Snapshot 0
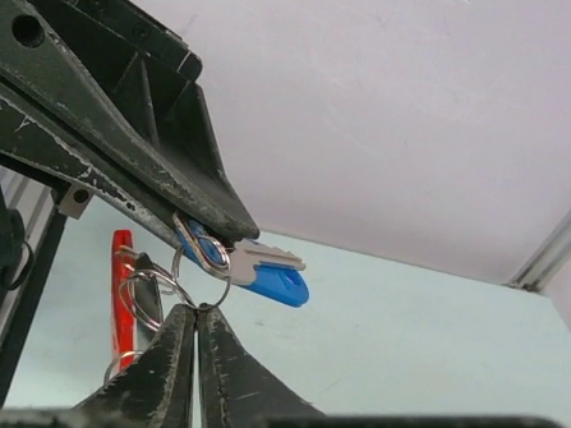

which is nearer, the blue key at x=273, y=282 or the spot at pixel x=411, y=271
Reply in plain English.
Weighing the blue key at x=273, y=282 against the spot at pixel x=411, y=271 for camera distance, the nearer is the blue key at x=273, y=282.
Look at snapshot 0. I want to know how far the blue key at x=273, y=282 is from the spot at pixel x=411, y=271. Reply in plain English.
Between the blue key at x=273, y=282 and the spot at pixel x=411, y=271, the distance is 26.6 in.
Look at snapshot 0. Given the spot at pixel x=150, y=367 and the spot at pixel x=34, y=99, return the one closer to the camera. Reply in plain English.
The nearer to the camera, of the spot at pixel x=150, y=367 and the spot at pixel x=34, y=99, is the spot at pixel x=150, y=367.
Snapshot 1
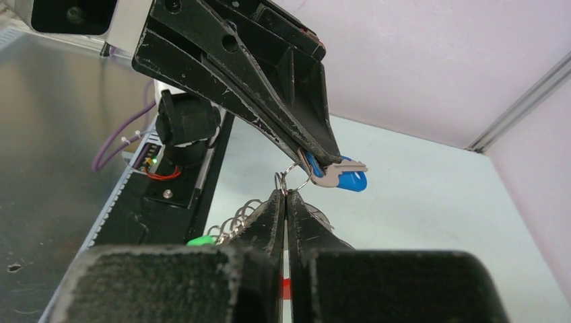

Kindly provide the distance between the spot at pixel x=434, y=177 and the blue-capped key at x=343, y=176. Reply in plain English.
The distance of the spot at pixel x=434, y=177 from the blue-capped key at x=343, y=176 is about 24.5 in.
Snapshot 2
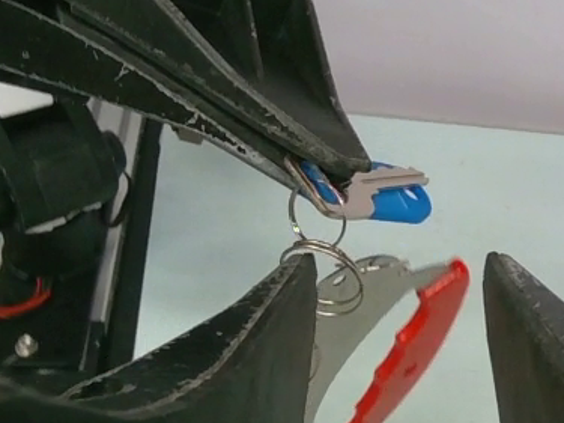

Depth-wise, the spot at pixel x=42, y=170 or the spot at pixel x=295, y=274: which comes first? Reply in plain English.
Looking at the spot at pixel x=42, y=170 and the spot at pixel x=295, y=274, what sits nearer the lens is the spot at pixel x=295, y=274.
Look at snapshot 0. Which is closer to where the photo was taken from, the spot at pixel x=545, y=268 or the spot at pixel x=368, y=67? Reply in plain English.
In the comparison between the spot at pixel x=545, y=268 and the spot at pixel x=368, y=67, the closer to the camera is the spot at pixel x=368, y=67.
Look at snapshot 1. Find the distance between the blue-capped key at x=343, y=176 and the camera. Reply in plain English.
The depth of the blue-capped key at x=343, y=176 is 6.0 in.
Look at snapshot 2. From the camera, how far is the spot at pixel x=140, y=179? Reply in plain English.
The depth at the spot at pixel x=140, y=179 is 25.2 in.
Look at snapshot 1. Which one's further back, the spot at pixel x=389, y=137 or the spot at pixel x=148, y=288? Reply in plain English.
Of the spot at pixel x=389, y=137 and the spot at pixel x=148, y=288, the one farther from the camera is the spot at pixel x=389, y=137.
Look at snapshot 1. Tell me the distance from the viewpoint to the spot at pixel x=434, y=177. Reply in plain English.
The spot at pixel x=434, y=177 sits 27.0 in from the camera.
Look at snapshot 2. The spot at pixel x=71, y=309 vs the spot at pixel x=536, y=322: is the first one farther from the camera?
yep
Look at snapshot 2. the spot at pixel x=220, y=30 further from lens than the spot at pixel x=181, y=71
yep
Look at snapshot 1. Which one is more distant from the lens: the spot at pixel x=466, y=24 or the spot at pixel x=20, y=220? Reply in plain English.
Measured from the camera, the farther of the spot at pixel x=466, y=24 and the spot at pixel x=20, y=220 is the spot at pixel x=466, y=24.
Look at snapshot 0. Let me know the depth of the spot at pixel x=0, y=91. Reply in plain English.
The spot at pixel x=0, y=91 sits 5.6 in from the camera.
